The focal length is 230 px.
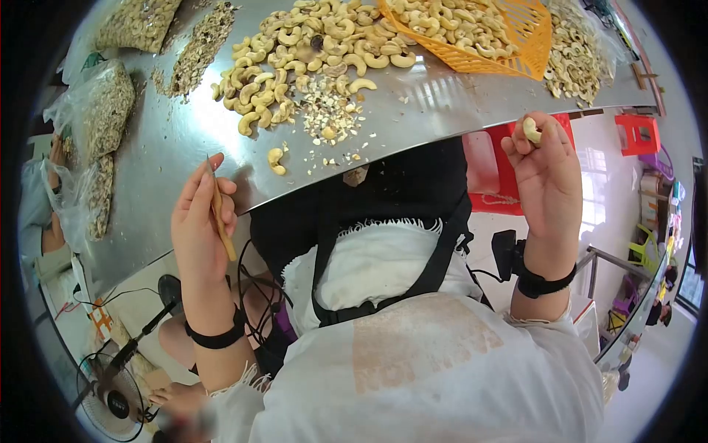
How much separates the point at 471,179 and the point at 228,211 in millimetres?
882

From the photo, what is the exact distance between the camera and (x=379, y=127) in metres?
0.216

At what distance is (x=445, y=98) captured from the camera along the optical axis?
0.211 m

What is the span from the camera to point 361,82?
0.202 m

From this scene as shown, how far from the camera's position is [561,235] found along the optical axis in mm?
135

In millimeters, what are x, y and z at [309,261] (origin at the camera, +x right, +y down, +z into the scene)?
(-84, 59, 333)

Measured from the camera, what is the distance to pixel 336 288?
0.872ft

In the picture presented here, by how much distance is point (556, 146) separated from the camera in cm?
10.5

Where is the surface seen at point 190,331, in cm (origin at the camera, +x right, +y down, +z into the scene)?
(-19.9, 12.5, 17.9)

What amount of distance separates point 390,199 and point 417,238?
9.0cm

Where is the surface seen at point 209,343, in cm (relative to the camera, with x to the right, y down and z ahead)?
(-18.0, 14.1, 19.0)

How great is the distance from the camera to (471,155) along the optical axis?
80.4cm

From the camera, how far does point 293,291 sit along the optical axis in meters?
0.333

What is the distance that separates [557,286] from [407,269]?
18.0 centimetres

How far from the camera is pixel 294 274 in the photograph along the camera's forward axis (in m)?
0.337
